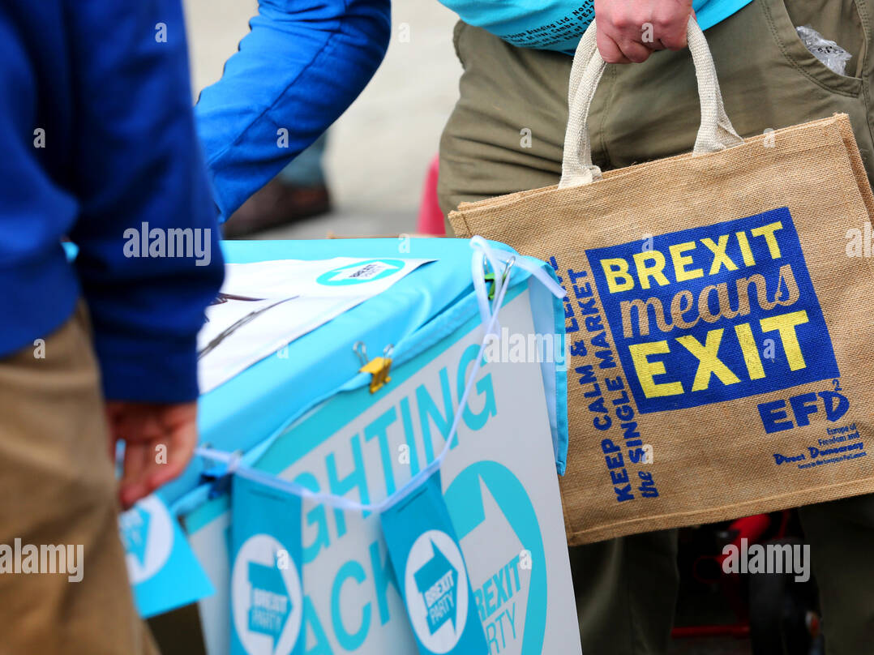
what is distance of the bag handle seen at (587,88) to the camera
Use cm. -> 173 centimeters
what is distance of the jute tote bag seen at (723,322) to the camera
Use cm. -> 176 centimeters
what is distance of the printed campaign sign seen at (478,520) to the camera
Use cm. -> 160 centimeters
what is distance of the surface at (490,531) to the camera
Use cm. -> 162 centimeters
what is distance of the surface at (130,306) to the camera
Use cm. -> 124 centimeters
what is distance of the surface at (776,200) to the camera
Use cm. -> 171 centimeters
